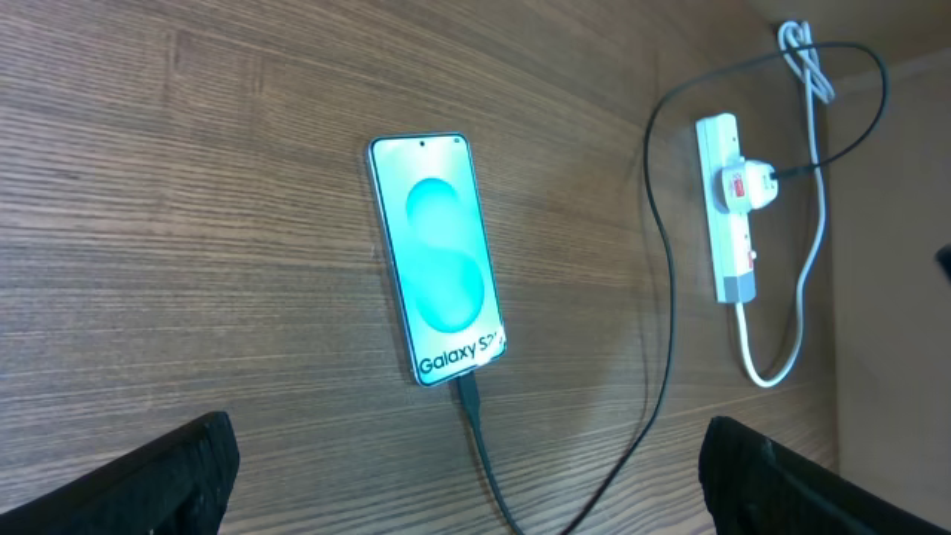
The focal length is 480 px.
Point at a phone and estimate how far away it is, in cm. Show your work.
Pixel: (421, 162)
Edges: (414, 134), (464, 373)
Span in pixels = sqrt((464 - 414)^2 + (373 - 134)^2) = 244 px
Actual span: about 14.6 cm
Depth = focal length * actual span / span in pixels = 480 * 14.6 / 244 = 28.7 cm
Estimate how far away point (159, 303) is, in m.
0.21
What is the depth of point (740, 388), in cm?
55.9
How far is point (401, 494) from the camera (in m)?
0.28
